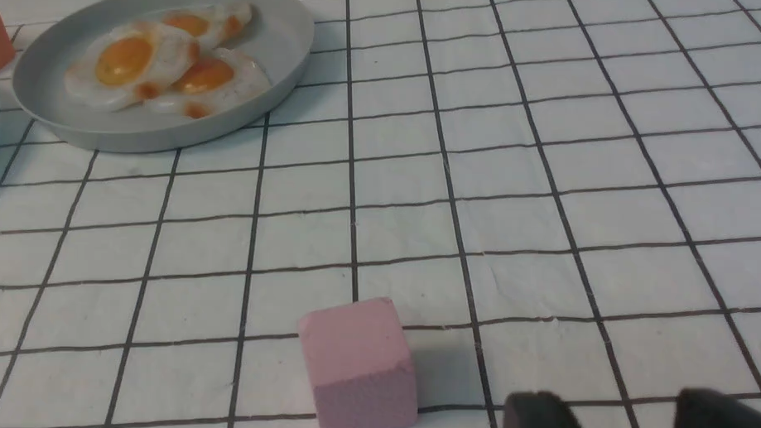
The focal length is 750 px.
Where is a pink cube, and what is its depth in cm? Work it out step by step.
Position in the image: (360, 369)
Edge pixels: (309, 381), (412, 358)
Apparent size = √((412 − 309)² + (381 − 358)²) = 106 px
Actual size ≈ 3.5 cm
Distance = focal length × actual size / apparent size = 750 × 3.5 / 106 = 24.8 cm
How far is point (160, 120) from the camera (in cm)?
44.1
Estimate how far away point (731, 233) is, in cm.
32.4
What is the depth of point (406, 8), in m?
0.513
